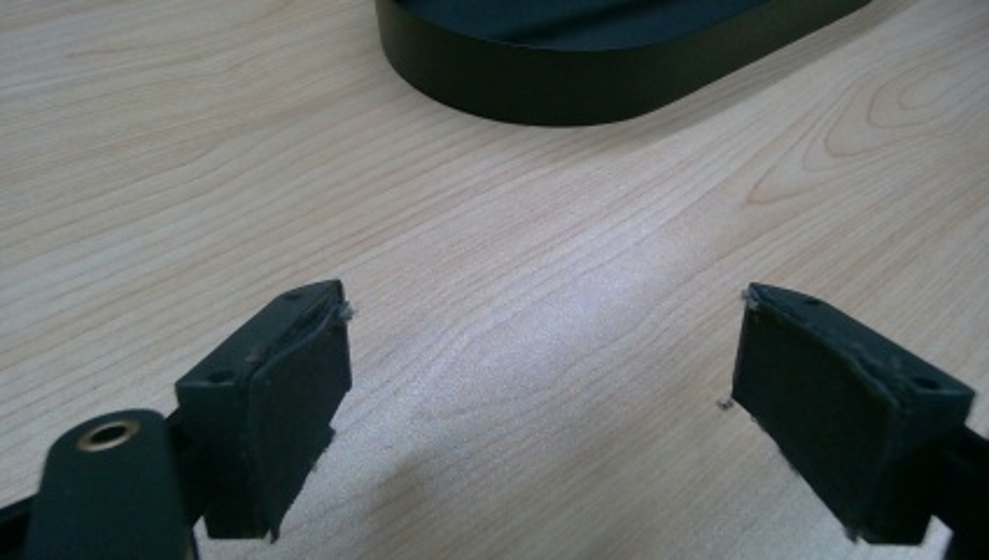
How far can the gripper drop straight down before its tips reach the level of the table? 1.1 in
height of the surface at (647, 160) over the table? 0.0 in
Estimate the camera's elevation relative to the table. 4.9 in
